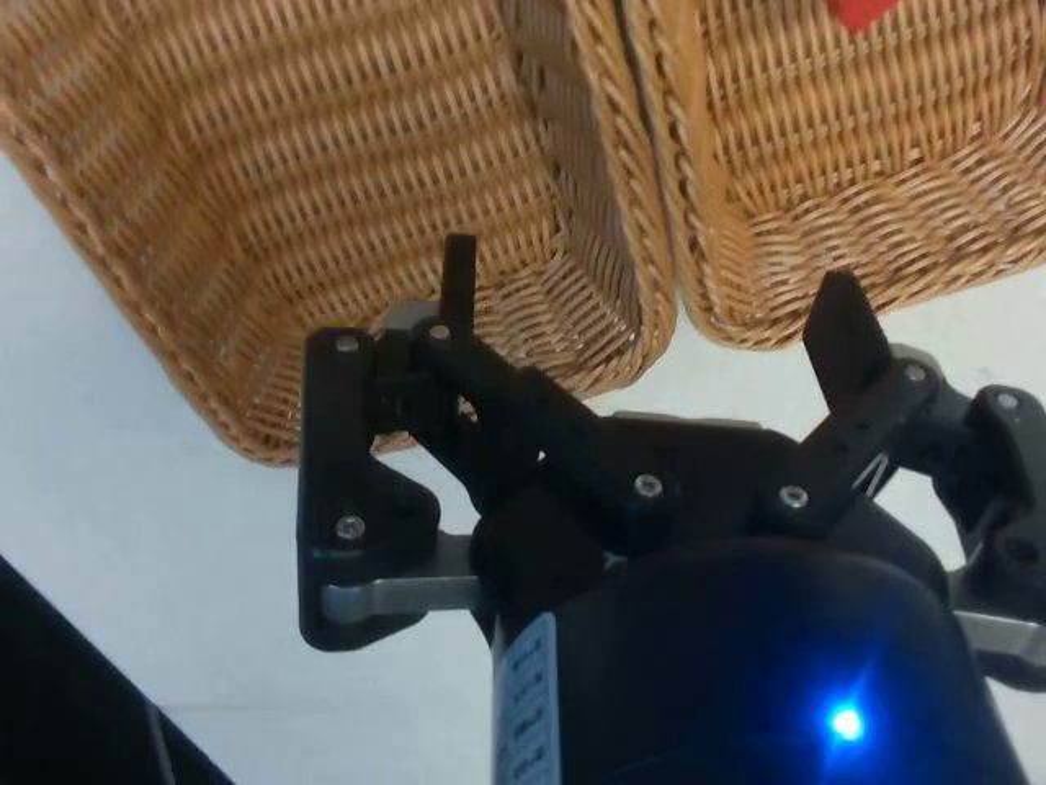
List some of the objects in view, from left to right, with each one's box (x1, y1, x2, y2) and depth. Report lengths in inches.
- brown wicker basket: [0, 0, 675, 463]; 15.5 in
- brown wicker basket: [623, 0, 1046, 347]; 16.1 in

